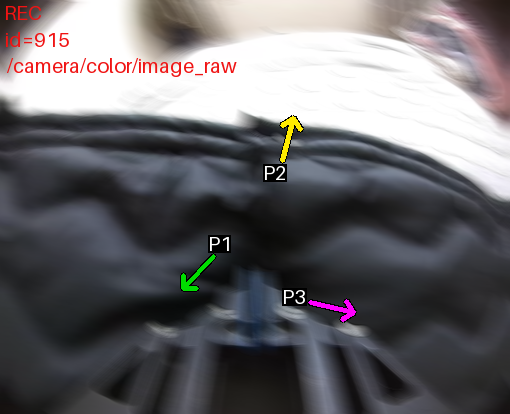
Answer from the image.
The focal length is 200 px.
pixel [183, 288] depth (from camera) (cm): 11.8
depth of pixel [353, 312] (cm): 11.1
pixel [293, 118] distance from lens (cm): 23.7
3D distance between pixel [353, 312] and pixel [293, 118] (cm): 23.7
